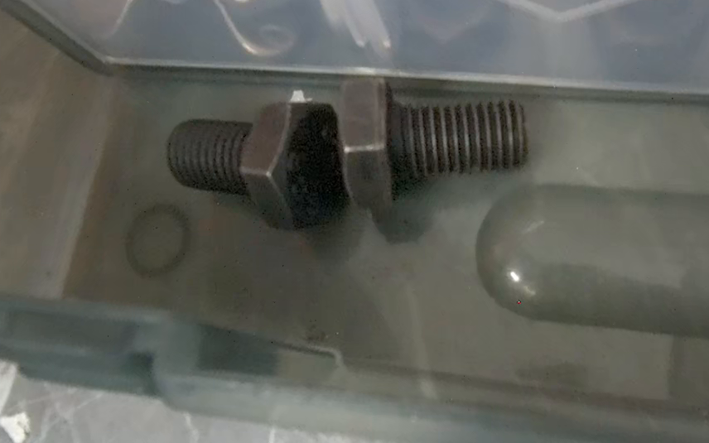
Prompt: How much distance separates the camera from the spot at column 685, row 142 (cm)?
Response: About 9.9 cm

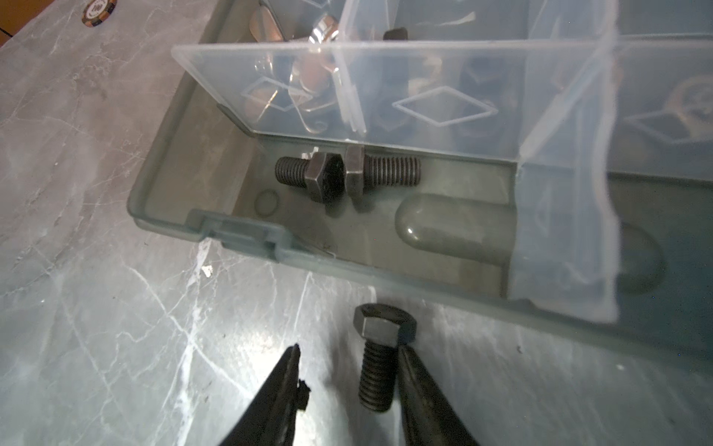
Prompt: How much distance separates the camera from the spot at column 266, row 293 (cm)?
Response: About 12.7 cm

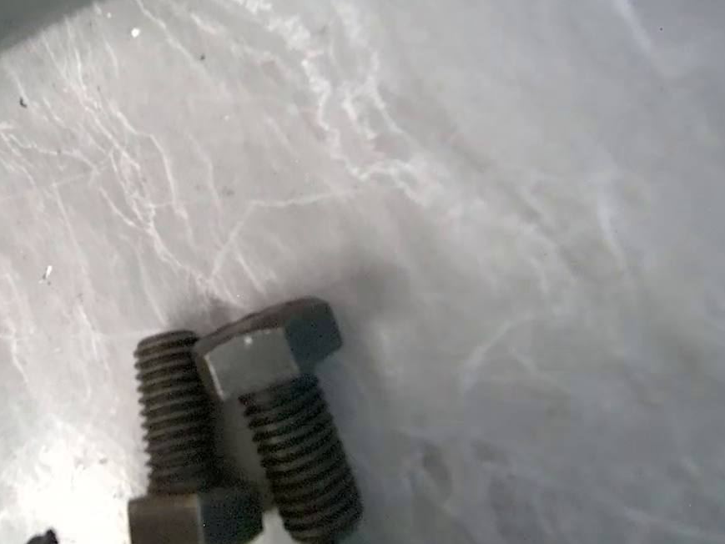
Prompt: How much distance separates the camera from the spot at column 645, row 365 (cm)?
Response: About 10.1 cm

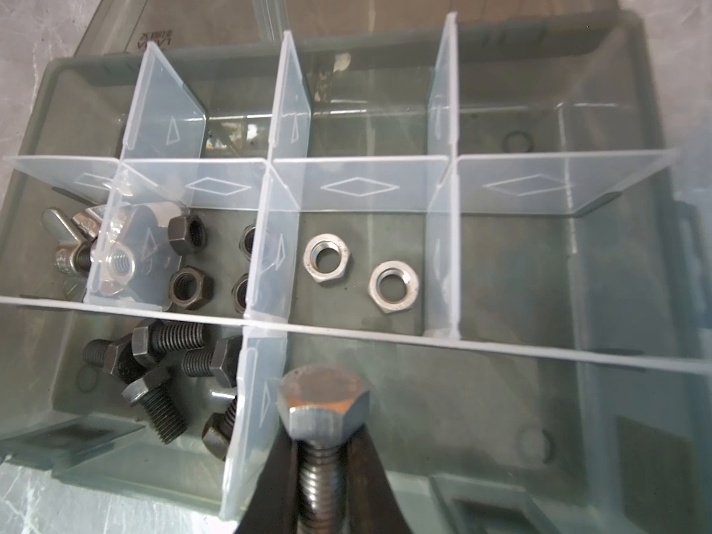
Prompt: How much distance separates the camera from the spot at column 394, row 449 (cm)?
Response: About 14.9 cm

